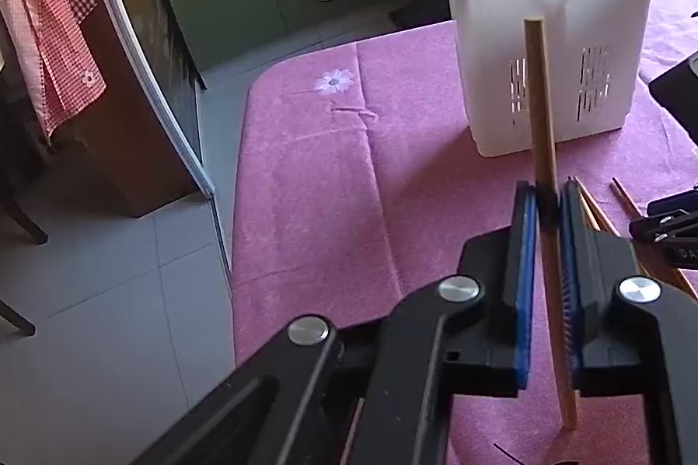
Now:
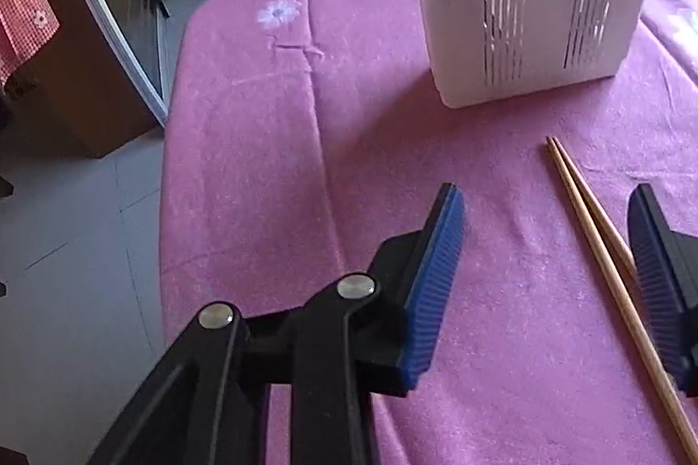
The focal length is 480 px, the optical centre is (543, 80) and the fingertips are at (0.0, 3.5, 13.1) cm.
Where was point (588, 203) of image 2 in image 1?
[605, 229]
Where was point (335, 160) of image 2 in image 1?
[390, 199]
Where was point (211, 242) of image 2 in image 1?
[282, 262]
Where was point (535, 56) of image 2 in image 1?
[553, 113]
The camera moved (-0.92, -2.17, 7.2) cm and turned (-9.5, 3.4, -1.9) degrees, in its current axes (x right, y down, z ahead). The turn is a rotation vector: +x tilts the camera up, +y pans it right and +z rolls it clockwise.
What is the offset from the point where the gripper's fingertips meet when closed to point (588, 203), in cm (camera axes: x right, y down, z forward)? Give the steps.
In image 1: (605, 229)
Lens distortion: small
Without the rotation = (605, 229) rotated by (9.5, -3.4, 1.9) degrees = (571, 146)
Shift in y = 146 - 203 = -57 px
Pixels from centre = 146 - 80 = 66 px
Depth = (focal length * move down - pixels from centre * move ahead) / shift = (480 * (-2.17) - 66 * 7.2) / (-57) = (-1041.6 - 475.2) / (-57) = -1516.8 / (-57) = 26.6 cm
Right of the camera ~ 2.6 cm
Down from the camera ~ 7.0 cm
From the fingertips = (right, down, depth) - fingertips = (2.6, 7.0, 26.6) - (0.0, 3.5, 13.1) = (2.6, 3.5, 13.5) cm
If I closed now, would that point be between the fingertips? no
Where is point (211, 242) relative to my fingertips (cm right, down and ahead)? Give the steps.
In image 1: (282, 262)
Lens distortion: large, but it has little effect on this depth
Without the rotation = (282, 262) rotated by (9.5, -3.4, 1.9) degrees = (252, 171)
Shift in y = 171 - 242 = -71 px
Pixels from centre = 171 - 80 = 91 px
Depth = (focal length * move down - pixels from centre * move ahead) / shift = (480 * (-2.17) - 91 * 7.2) / (-71) = (-1041.6 - 655.2) / (-71) = -1696.8 / (-71) = 23.9 cm
Right of the camera ~ -21.2 cm
Down from the camera ~ 10.3 cm
From the fingertips = (right, down, depth) - fingertips = (-21.2, 10.3, 23.9) - (0.0, 3.5, 13.1) = (-21.2, 6.8, 10.8) cm
If I closed now, would that point be between the fingertips? no
